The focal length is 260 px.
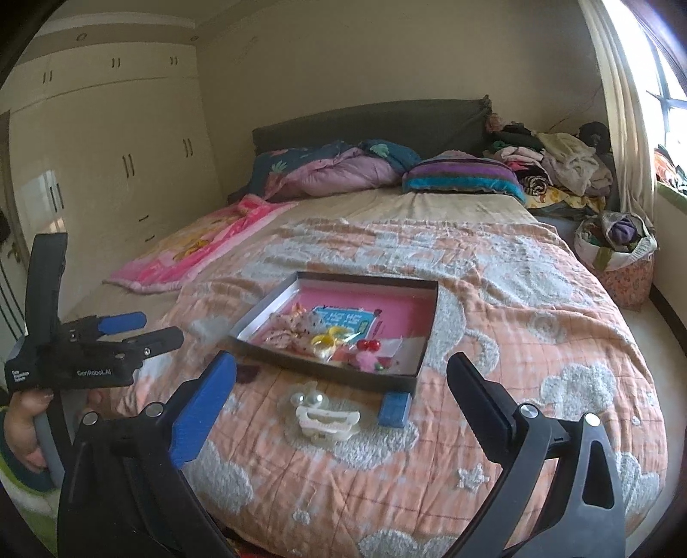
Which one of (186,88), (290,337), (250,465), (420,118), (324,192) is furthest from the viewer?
(186,88)

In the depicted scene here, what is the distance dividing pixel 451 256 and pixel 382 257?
0.558ft

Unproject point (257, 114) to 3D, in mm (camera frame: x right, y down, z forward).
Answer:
(-865, -1721, 2214)

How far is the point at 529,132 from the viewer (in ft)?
4.414

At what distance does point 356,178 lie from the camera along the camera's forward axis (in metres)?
1.388

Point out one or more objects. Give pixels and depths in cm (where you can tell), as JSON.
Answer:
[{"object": "brown hair clip", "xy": [247, 372], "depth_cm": 36.8}, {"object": "cloth basket", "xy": [623, 262]}, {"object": "shallow dark box", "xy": [318, 372], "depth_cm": 33.5}]

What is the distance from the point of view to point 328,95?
1.974 metres

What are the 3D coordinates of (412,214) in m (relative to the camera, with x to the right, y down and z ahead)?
(0.263, -0.247, 0.927)

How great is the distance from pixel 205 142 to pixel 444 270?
3041 mm

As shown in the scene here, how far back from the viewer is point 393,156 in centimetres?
132.2

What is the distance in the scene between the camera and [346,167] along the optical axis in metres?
1.393

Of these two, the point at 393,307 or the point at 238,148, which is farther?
the point at 238,148

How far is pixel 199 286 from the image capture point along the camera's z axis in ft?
2.045

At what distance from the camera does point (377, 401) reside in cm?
30.6

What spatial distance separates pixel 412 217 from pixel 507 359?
0.680 meters

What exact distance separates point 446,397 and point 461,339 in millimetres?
106

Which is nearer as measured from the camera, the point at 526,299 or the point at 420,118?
the point at 526,299

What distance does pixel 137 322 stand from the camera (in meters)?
0.221
